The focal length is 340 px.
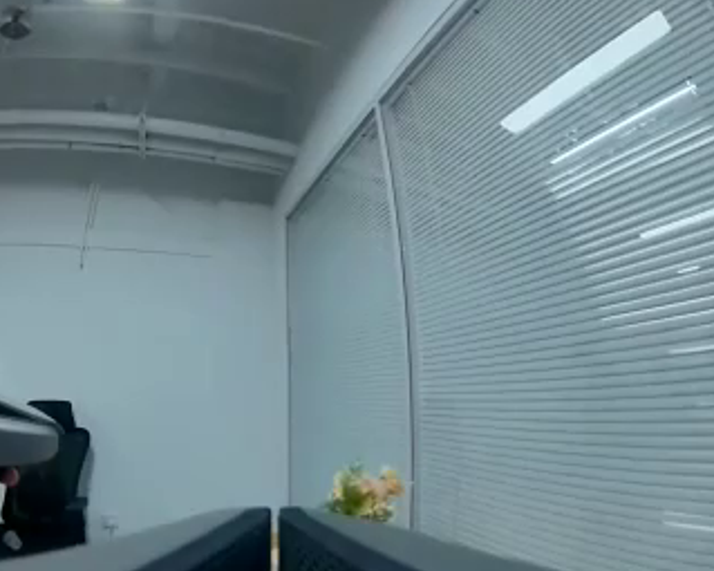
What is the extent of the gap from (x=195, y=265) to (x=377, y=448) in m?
1.665

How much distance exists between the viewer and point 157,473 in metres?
1.561

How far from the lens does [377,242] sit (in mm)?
1376

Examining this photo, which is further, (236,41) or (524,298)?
(236,41)

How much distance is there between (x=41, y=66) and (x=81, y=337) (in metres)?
2.119

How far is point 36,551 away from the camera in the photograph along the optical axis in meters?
0.739

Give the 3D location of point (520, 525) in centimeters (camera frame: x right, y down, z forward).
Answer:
(42.0, 54.1, 67.5)

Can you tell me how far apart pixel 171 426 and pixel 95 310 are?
888mm

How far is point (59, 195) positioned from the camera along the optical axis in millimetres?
1766

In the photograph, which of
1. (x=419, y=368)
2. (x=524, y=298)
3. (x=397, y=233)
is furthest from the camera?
(x=397, y=233)

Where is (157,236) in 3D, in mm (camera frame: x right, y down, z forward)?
(-1323, -377, 2043)

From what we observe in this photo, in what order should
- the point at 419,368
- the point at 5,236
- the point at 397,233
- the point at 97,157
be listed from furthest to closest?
the point at 97,157 > the point at 5,236 > the point at 397,233 > the point at 419,368

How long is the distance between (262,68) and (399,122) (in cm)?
147.9

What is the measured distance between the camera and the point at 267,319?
7.281 feet

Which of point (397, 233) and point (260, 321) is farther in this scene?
point (260, 321)

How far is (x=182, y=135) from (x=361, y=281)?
143.7 centimetres

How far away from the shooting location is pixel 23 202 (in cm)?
161.7

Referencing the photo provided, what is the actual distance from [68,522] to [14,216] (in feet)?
6.625

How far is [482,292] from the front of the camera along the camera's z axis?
36.58 inches

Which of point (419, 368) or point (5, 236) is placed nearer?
point (419, 368)

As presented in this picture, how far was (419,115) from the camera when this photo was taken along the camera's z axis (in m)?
1.224

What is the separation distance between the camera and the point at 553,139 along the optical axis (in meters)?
0.776

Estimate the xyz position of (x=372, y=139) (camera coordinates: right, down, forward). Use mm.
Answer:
(82, -633, 1478)
